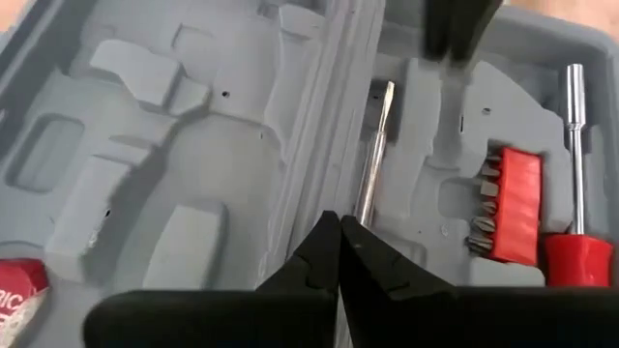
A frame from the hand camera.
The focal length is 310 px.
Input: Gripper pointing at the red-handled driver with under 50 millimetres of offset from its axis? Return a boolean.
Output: False
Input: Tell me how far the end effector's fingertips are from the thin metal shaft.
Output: About 43 millimetres.
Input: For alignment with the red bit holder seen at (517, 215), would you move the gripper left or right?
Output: Right.
